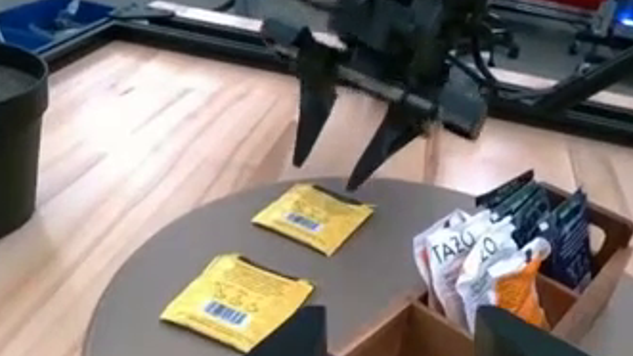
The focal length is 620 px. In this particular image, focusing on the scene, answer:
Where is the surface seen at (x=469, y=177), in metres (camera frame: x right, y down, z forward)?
(0.139, 0.000, 0.559)

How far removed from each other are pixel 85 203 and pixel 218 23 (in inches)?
16.17

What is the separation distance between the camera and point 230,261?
0.398 meters

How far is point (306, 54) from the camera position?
471mm

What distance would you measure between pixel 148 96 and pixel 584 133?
1.521ft

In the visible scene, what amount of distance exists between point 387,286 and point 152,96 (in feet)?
1.108

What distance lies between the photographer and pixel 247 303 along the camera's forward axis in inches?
14.39

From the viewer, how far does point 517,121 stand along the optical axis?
0.689 metres

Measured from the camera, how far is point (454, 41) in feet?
1.432

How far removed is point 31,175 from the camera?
0.413 m

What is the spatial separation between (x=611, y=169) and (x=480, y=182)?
0.528 ft

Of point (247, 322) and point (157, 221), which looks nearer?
point (247, 322)

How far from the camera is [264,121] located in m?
0.608

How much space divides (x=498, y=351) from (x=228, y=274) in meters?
0.309

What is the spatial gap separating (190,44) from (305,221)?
370 mm

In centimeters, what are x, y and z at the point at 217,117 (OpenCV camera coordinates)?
(-9.4, -5.6, 60.4)

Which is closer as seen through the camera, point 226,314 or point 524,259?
point 524,259

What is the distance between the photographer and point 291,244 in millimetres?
434

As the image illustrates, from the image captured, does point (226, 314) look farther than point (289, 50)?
No

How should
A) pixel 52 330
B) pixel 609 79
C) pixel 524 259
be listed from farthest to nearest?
1. pixel 609 79
2. pixel 52 330
3. pixel 524 259

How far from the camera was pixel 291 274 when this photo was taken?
40.3 centimetres

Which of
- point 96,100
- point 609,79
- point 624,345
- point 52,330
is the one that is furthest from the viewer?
point 609,79

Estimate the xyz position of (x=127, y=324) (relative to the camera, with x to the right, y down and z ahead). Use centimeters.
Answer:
(-10.6, 8.3, 34.7)
